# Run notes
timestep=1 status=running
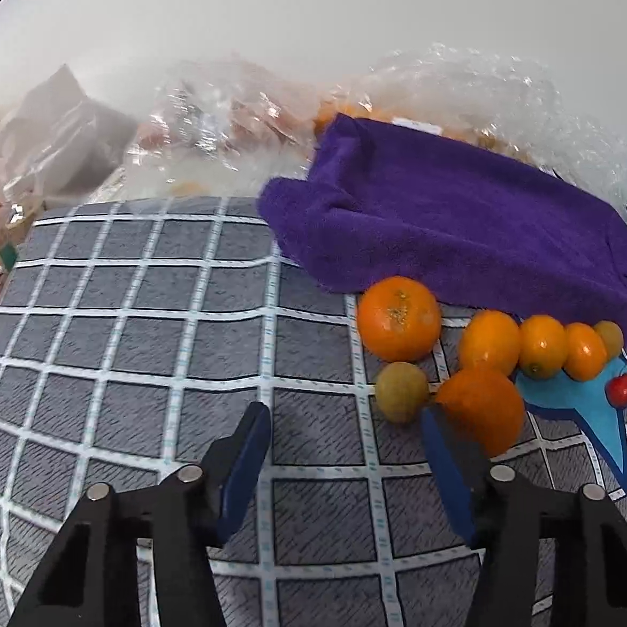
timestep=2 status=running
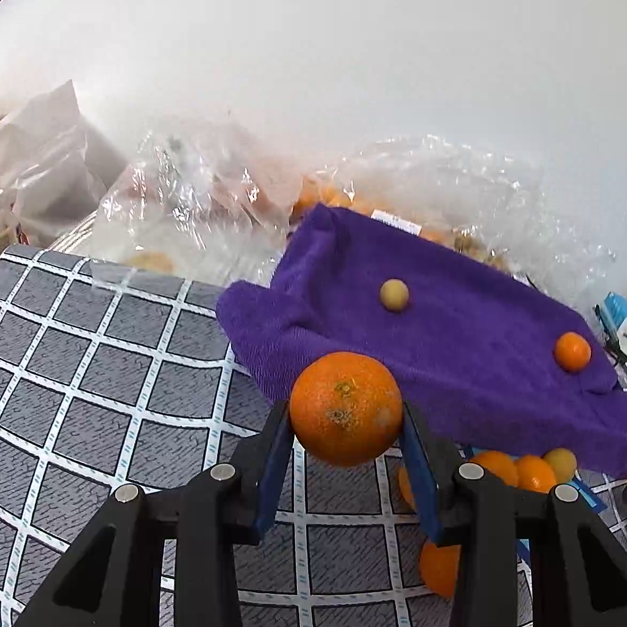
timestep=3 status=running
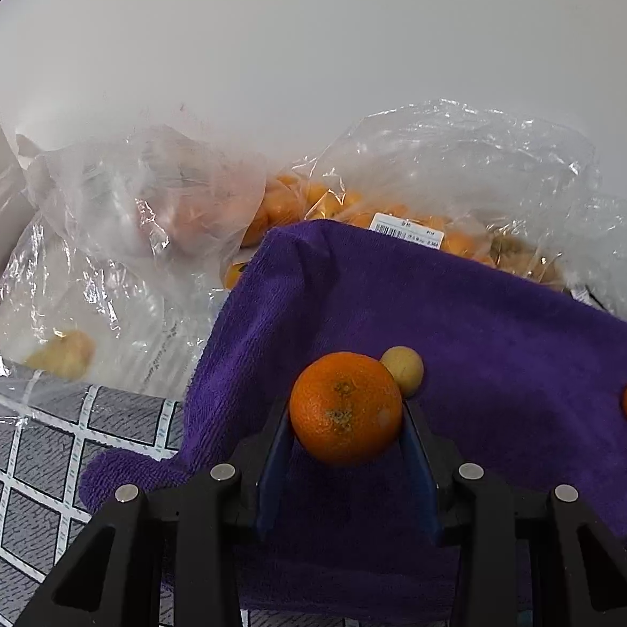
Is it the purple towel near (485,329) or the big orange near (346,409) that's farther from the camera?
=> The purple towel is further.
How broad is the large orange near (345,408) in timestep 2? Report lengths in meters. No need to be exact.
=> About 0.04 metres.
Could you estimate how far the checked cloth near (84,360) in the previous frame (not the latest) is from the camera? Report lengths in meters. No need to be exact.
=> The checked cloth near (84,360) in the previous frame (not the latest) sits about 0.14 metres away.
